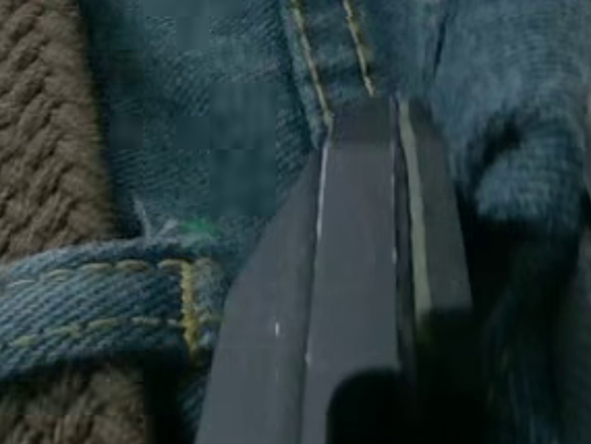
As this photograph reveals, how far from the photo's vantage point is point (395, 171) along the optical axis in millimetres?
69

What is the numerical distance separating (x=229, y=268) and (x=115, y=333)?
13mm

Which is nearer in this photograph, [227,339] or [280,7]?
[227,339]

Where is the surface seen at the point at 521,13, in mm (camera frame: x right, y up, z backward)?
(23, 21, -80)

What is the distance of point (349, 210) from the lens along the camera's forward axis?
67mm

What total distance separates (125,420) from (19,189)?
0.029 metres

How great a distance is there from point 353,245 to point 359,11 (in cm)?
4.4

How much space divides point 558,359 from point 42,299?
0.159 ft

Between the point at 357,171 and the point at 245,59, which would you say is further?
the point at 245,59

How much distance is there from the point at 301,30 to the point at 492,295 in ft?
0.146

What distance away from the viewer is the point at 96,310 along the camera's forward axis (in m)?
0.081

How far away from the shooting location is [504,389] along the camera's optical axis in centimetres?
7.2

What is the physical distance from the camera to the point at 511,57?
2.99 inches

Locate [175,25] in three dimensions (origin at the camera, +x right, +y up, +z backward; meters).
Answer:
(-0.016, 0.026, -0.107)

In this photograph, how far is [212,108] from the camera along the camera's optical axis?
10.0 cm

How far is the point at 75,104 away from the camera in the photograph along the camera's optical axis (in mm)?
100

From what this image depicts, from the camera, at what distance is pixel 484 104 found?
74mm

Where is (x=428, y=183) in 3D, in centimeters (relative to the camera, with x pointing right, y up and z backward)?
(1.1, 0.3, -6.9)

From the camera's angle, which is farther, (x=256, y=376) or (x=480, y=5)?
(x=480, y=5)

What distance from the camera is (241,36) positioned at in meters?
0.103
